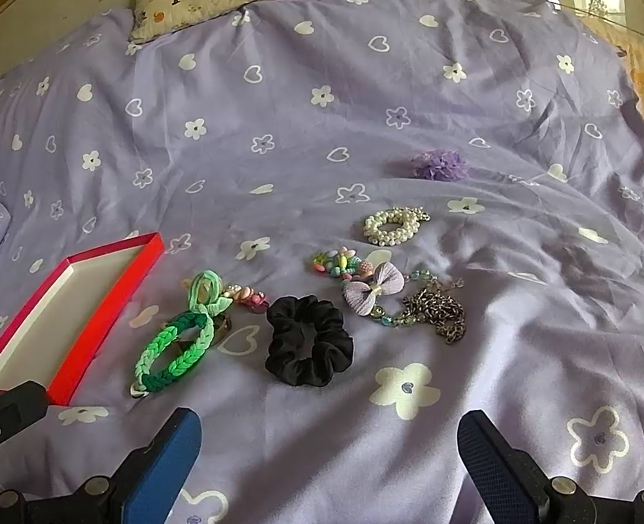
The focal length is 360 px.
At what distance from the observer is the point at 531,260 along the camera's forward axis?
11.27 inches

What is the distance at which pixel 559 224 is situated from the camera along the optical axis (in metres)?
0.325

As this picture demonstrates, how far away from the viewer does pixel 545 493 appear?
57 millimetres

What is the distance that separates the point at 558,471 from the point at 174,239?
507 millimetres

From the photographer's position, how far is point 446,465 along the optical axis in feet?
0.472

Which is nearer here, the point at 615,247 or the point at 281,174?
the point at 615,247

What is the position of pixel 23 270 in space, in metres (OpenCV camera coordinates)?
(-0.605, -0.011, 0.537)

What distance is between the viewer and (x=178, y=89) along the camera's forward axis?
60.6cm

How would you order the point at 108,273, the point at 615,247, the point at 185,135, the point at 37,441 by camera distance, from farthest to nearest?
1. the point at 185,135
2. the point at 108,273
3. the point at 615,247
4. the point at 37,441

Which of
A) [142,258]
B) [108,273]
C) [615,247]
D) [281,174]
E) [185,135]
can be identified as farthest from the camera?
[185,135]

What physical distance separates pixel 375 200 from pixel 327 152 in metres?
0.189

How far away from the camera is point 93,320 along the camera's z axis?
1.029 feet

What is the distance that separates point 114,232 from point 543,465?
66.7cm

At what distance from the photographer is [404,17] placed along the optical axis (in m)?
0.566

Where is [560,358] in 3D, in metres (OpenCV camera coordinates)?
(0.159, 0.058, 0.191)

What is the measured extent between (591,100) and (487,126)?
0.256 meters

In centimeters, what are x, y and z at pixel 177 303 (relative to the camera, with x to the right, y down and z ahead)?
(-15.0, 3.9, 34.6)

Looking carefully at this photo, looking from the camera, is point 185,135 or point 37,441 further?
point 185,135

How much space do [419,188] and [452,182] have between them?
0.052 metres

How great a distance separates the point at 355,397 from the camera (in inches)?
7.61

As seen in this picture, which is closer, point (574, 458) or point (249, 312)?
point (574, 458)

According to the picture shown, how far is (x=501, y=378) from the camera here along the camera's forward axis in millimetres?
190

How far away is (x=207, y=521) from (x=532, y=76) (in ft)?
2.494
